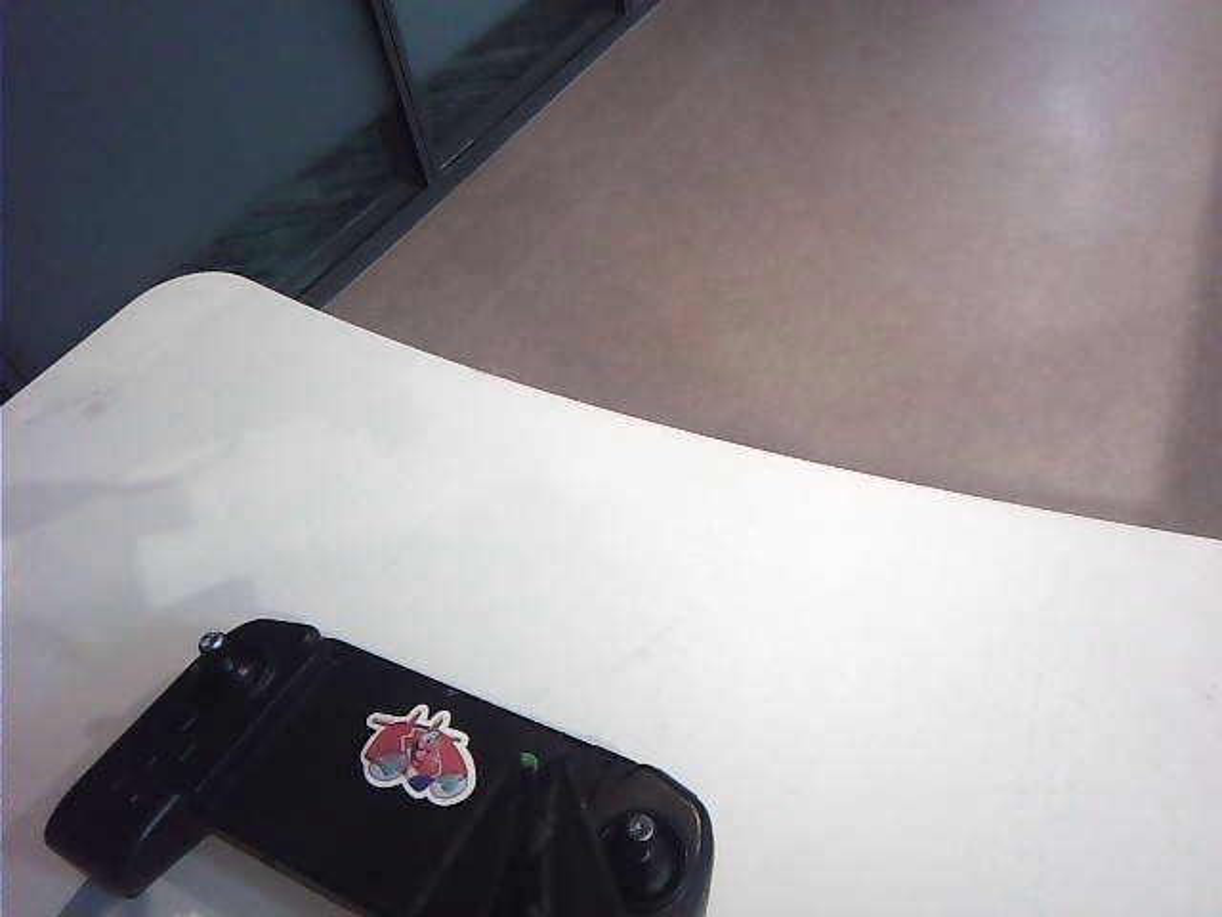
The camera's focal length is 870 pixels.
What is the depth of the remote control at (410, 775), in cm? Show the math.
Real size: about 21.3 cm
Edges: (107, 750), (698, 800)
Size in pixels = sqrt((698 - 107)^2 + (800 - 750)^2) = 593 px
Distance = focal length * real size / size in pixels = 870 * 21.3 / 593 = 31.2 cm
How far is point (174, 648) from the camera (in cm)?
39.0
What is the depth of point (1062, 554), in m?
0.375
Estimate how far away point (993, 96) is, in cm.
208.0
